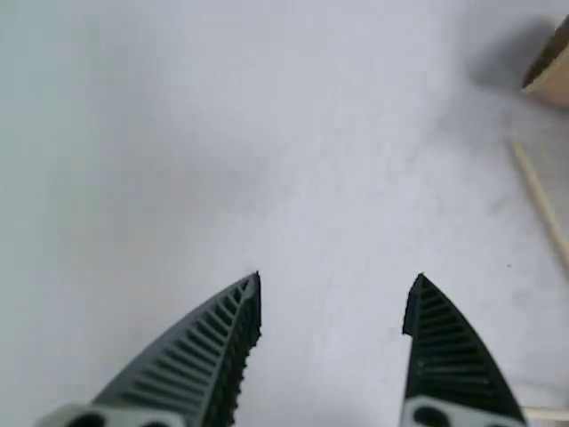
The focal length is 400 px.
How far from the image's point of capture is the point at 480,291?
21.6cm

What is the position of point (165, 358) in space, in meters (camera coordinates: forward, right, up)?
(0.091, -0.027, -0.032)

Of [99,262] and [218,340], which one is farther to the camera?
[99,262]

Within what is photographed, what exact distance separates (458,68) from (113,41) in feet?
0.709

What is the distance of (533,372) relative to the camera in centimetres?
21.0

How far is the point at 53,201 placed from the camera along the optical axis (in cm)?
26.8

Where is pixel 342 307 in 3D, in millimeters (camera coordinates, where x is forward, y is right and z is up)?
(230, 33, -53)

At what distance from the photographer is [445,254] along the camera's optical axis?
220 millimetres

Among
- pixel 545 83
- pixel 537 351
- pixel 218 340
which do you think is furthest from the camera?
pixel 537 351

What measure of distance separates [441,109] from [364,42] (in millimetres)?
60

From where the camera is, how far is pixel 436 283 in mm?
220

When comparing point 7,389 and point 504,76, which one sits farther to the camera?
point 7,389

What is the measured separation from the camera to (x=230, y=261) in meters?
0.244

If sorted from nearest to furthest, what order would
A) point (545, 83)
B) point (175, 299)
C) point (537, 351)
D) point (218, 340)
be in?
point (218, 340), point (545, 83), point (537, 351), point (175, 299)

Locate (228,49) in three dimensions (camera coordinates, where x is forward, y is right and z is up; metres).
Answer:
(0.251, -0.035, 0.102)

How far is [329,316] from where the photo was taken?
231mm

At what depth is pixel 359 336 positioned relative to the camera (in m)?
0.228

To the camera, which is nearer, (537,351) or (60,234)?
(537,351)

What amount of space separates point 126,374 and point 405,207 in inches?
6.93

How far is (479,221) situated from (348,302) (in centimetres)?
8.4

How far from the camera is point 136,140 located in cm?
25.9

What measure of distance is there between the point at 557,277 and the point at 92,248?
0.895ft

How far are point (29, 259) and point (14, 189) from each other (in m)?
0.049
